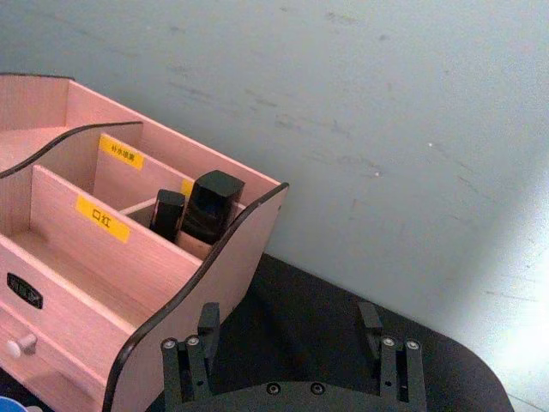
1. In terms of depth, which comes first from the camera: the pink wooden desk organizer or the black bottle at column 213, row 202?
the black bottle
